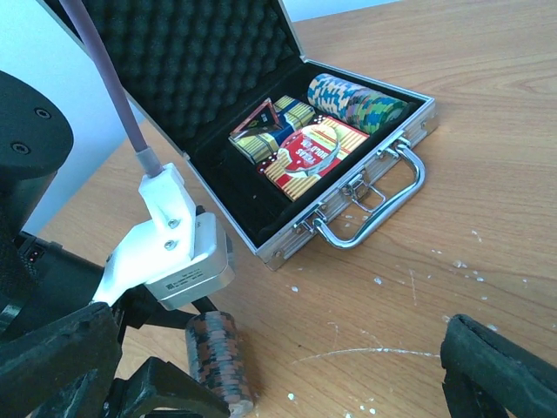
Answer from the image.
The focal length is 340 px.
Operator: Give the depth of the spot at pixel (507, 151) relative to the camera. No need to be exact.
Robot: 10 inches
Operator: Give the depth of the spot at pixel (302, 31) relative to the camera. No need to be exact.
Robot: 23 inches
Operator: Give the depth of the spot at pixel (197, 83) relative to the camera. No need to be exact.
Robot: 15 inches
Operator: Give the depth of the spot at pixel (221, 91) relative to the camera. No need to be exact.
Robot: 16 inches
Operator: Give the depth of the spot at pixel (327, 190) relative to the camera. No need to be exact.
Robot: 11 inches
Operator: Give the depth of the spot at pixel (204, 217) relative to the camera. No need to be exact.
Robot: 7 inches
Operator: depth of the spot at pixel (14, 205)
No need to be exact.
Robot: 5 inches
